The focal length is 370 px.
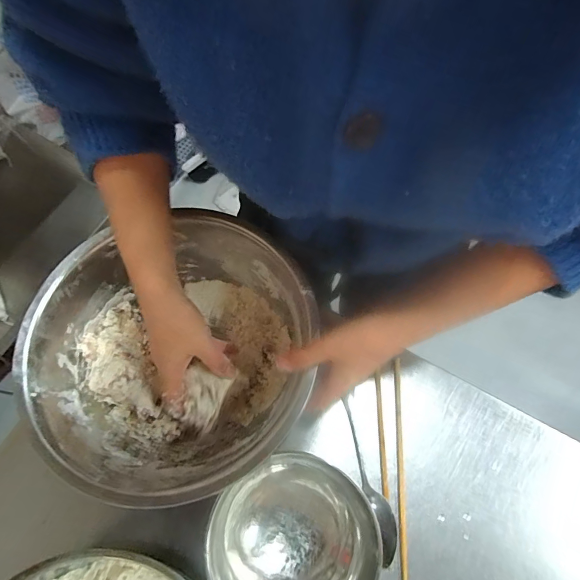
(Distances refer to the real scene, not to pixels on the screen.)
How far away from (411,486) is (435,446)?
2.01 inches

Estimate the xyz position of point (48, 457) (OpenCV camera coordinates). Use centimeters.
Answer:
(-19.9, 13.9, 31.2)

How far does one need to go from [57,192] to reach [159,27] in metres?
1.584

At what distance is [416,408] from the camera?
1.386ft

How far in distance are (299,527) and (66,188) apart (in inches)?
63.24

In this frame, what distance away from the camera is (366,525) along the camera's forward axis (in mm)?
340

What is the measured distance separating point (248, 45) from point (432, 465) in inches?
16.64

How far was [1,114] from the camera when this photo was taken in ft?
4.355

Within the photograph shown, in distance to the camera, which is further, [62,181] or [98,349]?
[62,181]

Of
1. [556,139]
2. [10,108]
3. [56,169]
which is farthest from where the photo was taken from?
[56,169]

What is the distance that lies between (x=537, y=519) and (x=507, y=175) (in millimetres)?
408

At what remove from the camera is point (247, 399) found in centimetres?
42.1

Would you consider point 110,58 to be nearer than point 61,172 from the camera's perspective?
Yes

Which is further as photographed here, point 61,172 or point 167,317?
point 61,172

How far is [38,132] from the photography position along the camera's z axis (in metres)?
1.436

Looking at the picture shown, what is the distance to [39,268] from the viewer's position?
3.802 feet

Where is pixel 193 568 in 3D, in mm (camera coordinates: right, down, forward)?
(-98, 285, 377)

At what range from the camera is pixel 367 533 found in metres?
0.337

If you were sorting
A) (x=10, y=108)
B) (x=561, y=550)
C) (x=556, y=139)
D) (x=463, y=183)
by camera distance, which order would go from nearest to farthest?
(x=556, y=139), (x=463, y=183), (x=561, y=550), (x=10, y=108)

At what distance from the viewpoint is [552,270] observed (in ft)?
0.857

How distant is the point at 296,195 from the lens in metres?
0.233

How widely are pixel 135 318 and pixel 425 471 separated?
14.56 inches

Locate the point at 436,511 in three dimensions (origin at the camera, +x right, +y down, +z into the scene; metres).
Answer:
(0.158, 0.237, 0.385)
